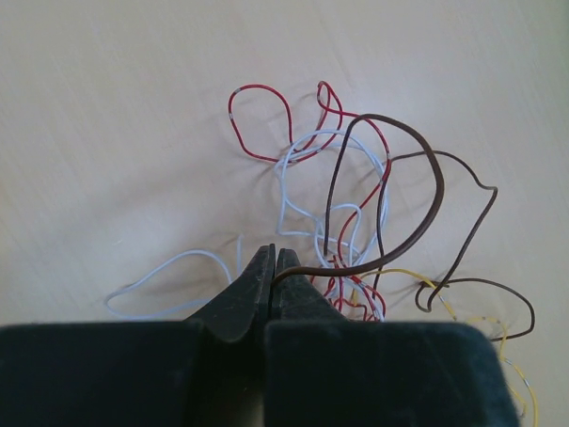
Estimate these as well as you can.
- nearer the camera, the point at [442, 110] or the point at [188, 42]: The point at [188, 42]
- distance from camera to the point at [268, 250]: 138 millimetres
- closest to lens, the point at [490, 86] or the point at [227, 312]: The point at [227, 312]
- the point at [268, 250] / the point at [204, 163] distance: 80 millimetres
